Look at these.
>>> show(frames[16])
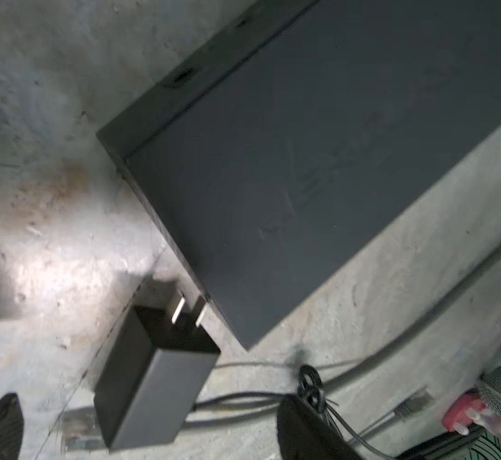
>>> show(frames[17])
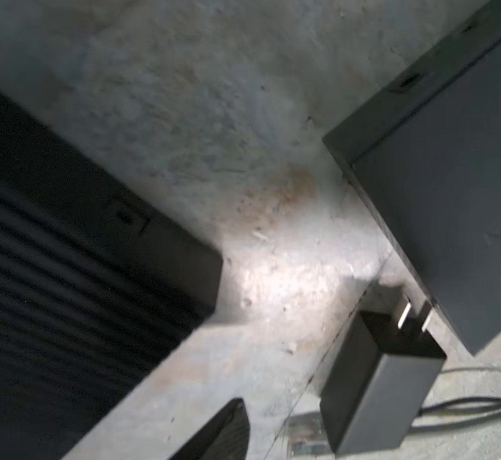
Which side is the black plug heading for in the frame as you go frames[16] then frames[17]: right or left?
right

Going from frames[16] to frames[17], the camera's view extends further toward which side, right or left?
left

